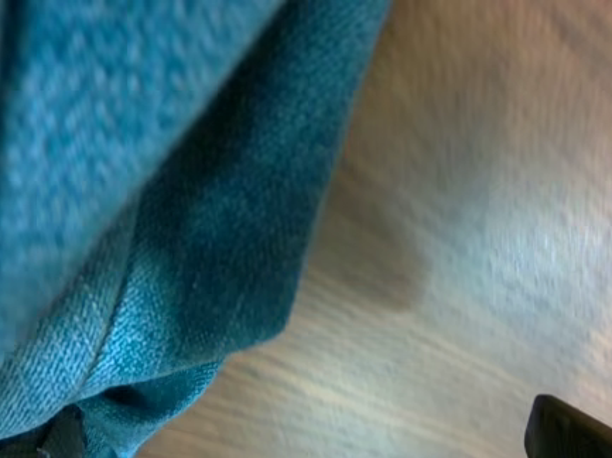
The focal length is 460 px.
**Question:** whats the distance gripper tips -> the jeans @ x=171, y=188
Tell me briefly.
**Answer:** The fingertips are 5.3 centimetres from the jeans @ x=171, y=188.

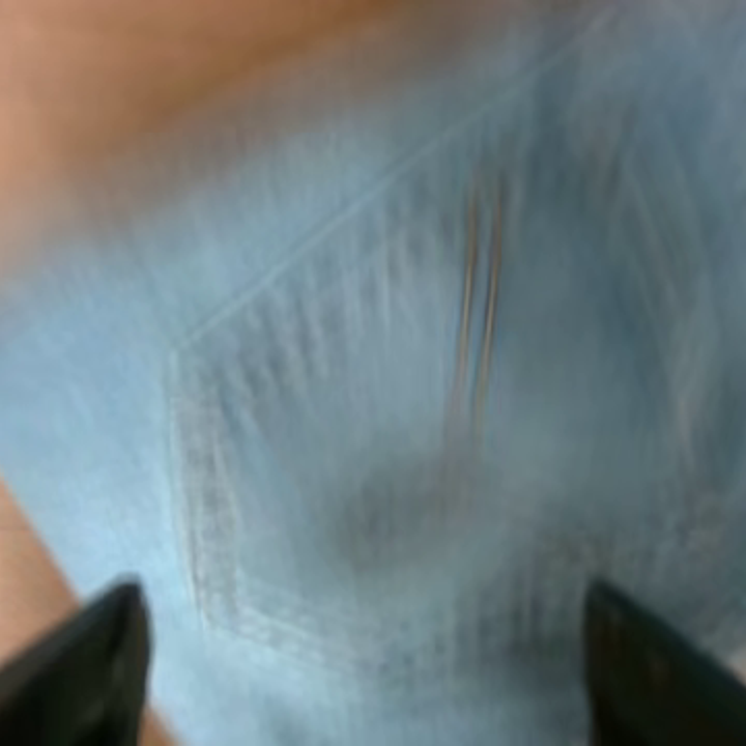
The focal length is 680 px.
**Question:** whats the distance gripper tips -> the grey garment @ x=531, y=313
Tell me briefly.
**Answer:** The fingertips are 13.8 centimetres from the grey garment @ x=531, y=313.

